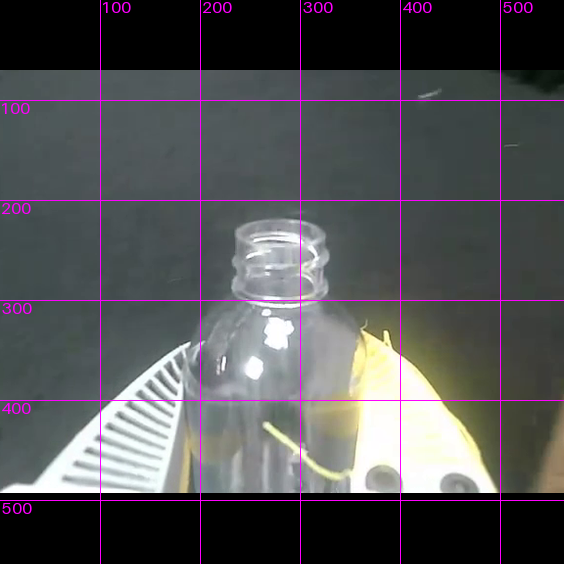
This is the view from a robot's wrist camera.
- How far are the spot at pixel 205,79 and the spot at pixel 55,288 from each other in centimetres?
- 19.7 centimetres
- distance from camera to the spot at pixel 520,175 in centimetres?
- 32.2 centimetres
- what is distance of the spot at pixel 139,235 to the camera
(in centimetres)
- 28.5 centimetres
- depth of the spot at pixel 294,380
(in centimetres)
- 9.4 centimetres
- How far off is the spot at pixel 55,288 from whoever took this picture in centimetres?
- 26.7 centimetres
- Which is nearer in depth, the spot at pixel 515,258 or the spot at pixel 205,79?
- the spot at pixel 515,258
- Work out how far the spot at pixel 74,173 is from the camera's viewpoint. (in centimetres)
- 30.3 centimetres
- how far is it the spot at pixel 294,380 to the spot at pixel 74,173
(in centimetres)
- 27.1 centimetres
